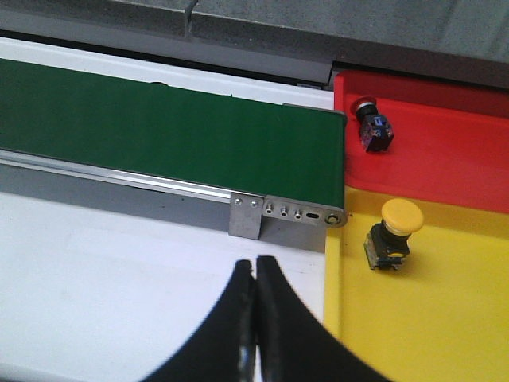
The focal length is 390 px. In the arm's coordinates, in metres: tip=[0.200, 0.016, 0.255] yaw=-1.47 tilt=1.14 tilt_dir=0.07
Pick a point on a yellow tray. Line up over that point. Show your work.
Yellow tray: at (426, 321)
Spot straight below the gripper: below the picture
Gap right in the picture ≈ 0.170 m
Gap up in the picture ≈ 0.108 m
Picture right, in the arm's axes = (cos(yaw), sin(yaw)) = (cos(-1.47), sin(-1.47)) = (0.101, -0.995)
Picture up, in the arm's axes = (-sin(yaw), cos(yaw)) = (0.995, 0.101)
Move = gap right × picture right + gap up × picture up = 0.170 × (0.101, -0.995) + 0.108 × (0.995, 0.101) = (0.125, -0.158) m
New position = tip + move = (0.200, 0.016) + (0.125, -0.158) = (0.325, -0.142) m
Distance to move = √(0.125² + (-0.158)²) = 0.201 m
Lined up before the move (within 0.02 m)? 0.201 ≥ 0.02, so no
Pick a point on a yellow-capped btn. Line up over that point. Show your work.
Yellow-capped btn: at (386, 246)
Spot straight below the gripper: below the picture
Gap right in the picture ≈ 0.134 m
Gap up in the picture ≈ 0.163 m
Picture right, in the arm's axes = (cos(yaw), sin(yaw)) = (cos(-1.47), sin(-1.47)) = (0.101, -0.995)
Picture up, in the arm's axes = (-sin(yaw), cos(yaw)) = (0.995, 0.101)
Move = gap right × picture right + gap up × picture up = 0.134 × (0.101, -0.995) + 0.163 × (0.995, 0.101) = (0.176, -0.117) m
New position = tip + move = (0.200, 0.016) + (0.176, -0.117) = (0.376, -0.101) m
Distance to move = √(0.176² + (-0.117)²) = 0.211 m
Lined up before the move (within 0.02 m)? 0.211 ≥ 0.02, so no
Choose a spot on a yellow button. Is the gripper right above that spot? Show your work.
Yellow button: at (403, 218)
Spot straight below the gripper: below the picture
Gap right in the picture ≈ 0.141 m
Gap up in the picture ≈ 0.168 m
Picture right, in the arm's axes = (cos(yaw), sin(yaw)) = (cos(-1.47), sin(-1.47)) = (0.101, -0.995)
Picture up, in the arm's axes = (-sin(yaw), cos(yaw)) = (0.995, 0.101)
Move = gap right × picture right + gap up × picture up = 0.141 × (0.101, -0.995) + 0.168 × (0.995, 0.101) = (0.181, -0.123) m
New position = tip + move = (0.200, 0.016) + (0.181, -0.123) = (0.381, -0.107) m
Distance to move = √(0.181² + (-0.123)²) = 0.219 m
Lined up (within 0.02 m)? 0.219 ≥ 0.02, so no
